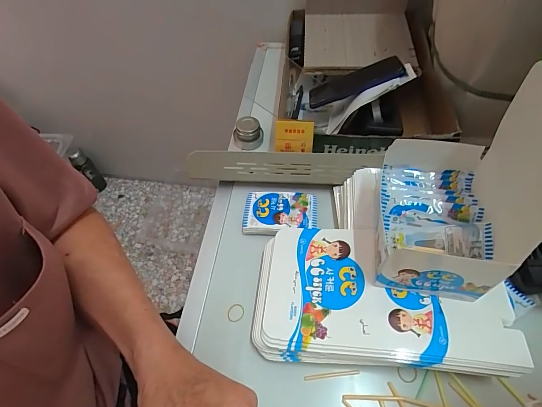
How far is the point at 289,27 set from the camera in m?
0.660

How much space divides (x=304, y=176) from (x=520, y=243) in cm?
27.3

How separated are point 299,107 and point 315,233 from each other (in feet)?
0.964

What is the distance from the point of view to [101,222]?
34.1cm

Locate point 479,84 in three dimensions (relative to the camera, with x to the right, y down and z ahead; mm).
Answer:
(301, -172, 459)

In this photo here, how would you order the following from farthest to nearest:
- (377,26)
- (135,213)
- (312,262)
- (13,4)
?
(135,213) > (13,4) > (377,26) > (312,262)

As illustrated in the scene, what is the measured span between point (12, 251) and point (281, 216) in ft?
0.985

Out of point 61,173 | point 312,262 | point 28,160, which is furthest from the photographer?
point 312,262

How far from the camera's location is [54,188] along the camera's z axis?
289 mm

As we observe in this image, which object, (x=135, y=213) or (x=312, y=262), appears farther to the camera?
(x=135, y=213)

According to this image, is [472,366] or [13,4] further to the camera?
[13,4]

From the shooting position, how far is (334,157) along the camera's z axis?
439 mm

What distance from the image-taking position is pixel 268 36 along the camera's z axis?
2.219ft

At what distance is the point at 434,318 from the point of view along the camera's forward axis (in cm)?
32.4

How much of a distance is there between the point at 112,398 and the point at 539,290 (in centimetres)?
49.8

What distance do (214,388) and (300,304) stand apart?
0.136 meters

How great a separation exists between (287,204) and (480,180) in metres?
0.235

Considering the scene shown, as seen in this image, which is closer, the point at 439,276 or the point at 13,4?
the point at 439,276

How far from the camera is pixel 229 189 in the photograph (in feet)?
1.650

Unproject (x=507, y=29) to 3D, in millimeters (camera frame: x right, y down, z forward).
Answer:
(285, -210, 384)

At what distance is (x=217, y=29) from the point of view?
2.005ft

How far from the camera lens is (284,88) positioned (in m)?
0.556

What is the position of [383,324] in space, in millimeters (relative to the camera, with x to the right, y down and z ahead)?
(115, 124, 325)
